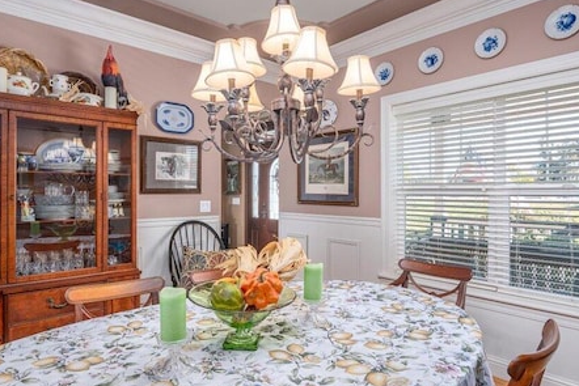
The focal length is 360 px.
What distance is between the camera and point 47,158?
2346 mm

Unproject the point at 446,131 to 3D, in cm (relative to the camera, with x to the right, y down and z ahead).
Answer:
(117, -46, 275)

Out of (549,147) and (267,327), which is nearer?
(267,327)

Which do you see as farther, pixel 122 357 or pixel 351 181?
pixel 351 181

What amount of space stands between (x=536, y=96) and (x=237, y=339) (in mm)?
2343

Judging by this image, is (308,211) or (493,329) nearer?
(493,329)

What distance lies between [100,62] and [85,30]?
0.24 metres

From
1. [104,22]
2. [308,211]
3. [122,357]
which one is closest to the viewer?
[122,357]

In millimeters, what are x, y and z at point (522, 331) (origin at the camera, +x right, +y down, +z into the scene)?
(1478, 885, 2359)

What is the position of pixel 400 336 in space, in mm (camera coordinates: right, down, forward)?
(391, 512, 1299)

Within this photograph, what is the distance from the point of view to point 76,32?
2.65 m

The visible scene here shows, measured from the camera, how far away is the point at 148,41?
2.99m

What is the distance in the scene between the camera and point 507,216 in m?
2.45

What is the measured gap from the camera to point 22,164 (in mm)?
2211

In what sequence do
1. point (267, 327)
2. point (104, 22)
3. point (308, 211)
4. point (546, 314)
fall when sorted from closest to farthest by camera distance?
point (267, 327)
point (546, 314)
point (104, 22)
point (308, 211)

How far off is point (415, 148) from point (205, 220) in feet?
6.47

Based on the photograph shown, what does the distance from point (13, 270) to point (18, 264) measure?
0.06m

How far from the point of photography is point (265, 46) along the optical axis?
60.3 inches

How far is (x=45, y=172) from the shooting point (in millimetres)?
2340

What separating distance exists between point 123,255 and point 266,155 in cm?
154

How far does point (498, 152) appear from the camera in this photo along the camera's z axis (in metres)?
2.49

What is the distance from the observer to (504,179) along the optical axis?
246 cm

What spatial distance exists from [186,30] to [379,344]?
2871 millimetres
